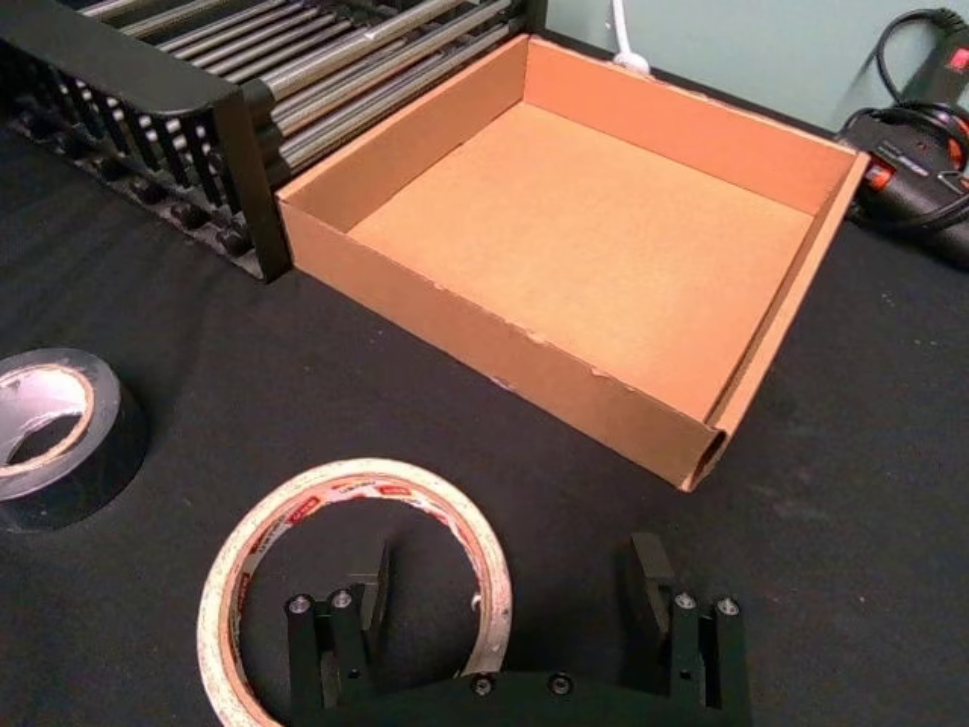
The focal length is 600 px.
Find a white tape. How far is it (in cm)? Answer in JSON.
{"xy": [335, 483], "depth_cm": 20.6}
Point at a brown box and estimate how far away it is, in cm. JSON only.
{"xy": [603, 235], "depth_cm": 29.8}
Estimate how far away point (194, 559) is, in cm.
19.3
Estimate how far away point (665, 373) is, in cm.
24.7
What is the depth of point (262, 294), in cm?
26.6
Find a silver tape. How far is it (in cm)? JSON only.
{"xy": [52, 488], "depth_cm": 18.4}
